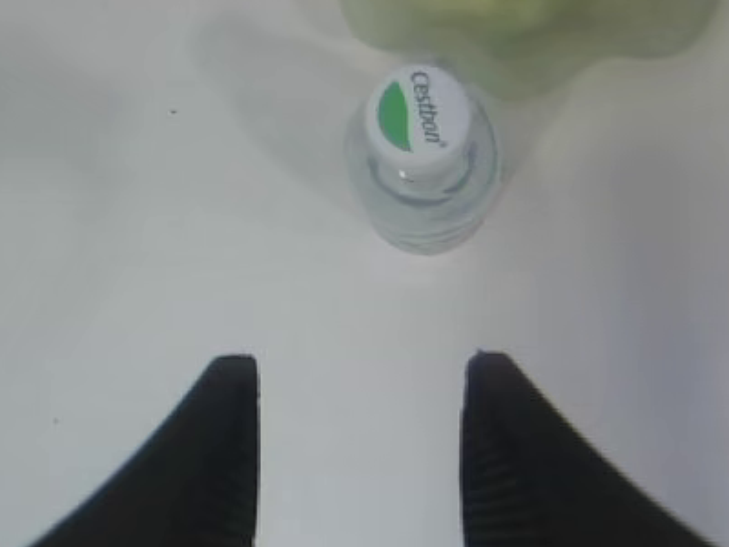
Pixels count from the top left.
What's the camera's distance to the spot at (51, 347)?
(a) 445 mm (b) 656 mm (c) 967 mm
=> a
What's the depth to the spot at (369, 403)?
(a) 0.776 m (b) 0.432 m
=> b
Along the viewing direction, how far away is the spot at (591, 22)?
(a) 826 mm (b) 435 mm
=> b
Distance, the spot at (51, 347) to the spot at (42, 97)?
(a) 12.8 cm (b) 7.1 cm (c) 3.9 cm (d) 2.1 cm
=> a
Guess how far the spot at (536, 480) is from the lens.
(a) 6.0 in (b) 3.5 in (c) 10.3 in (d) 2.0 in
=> b
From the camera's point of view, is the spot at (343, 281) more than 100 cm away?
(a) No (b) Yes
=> a
